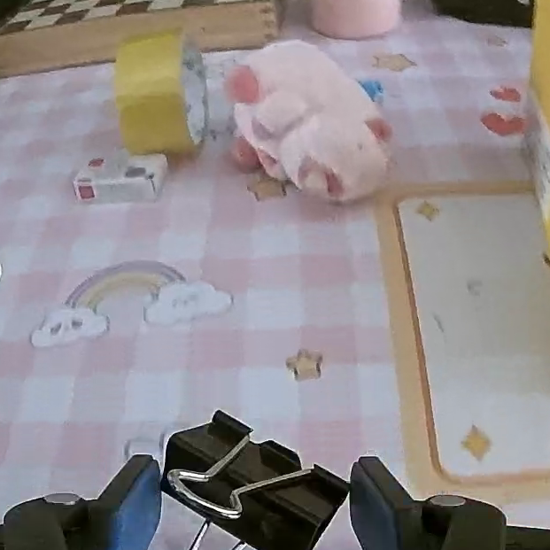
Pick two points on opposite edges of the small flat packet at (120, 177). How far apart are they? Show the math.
Physical size ≈ 5.9 cm
Opposite edges: (74, 177), (166, 177)
Apparent size = 166 - 74 = 92 px
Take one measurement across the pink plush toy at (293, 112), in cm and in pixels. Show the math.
Physical size ≈ 9.9 cm
Opposite edges: (227, 83), (389, 154)
Apparent size = √((389 - 227)² + (154 - 83)²) = 177 px
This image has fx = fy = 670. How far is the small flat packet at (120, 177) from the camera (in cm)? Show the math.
Depth = focal length · physical size / apparent size = 670 · 5.9 / 92 = 43.0 cm
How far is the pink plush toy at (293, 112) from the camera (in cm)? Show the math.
Depth = focal length · physical size / apparent size = 670 · 9.9 / 177 = 37.5 cm
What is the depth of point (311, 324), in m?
0.32
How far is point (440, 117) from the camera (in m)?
0.44
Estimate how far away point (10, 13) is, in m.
0.62
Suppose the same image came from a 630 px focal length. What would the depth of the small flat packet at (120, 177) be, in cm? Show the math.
Depth = focal length · physical size / apparent size = 630 · 5.9 / 92 = 40.4 cm
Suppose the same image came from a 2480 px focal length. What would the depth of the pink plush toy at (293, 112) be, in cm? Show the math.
Depth = focal length · physical size / apparent size = 2480 · 9.9 / 177 = 138.7 cm
